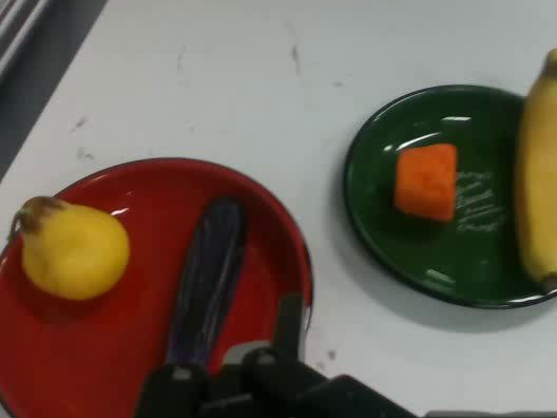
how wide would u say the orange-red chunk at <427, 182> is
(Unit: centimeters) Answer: 4.6
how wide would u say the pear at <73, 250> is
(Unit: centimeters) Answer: 9.0
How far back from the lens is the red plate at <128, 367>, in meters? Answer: 0.469
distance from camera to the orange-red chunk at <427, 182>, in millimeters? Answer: 490
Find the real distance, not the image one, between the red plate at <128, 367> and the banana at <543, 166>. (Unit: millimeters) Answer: 354
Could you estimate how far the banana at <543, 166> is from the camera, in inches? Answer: 20.3
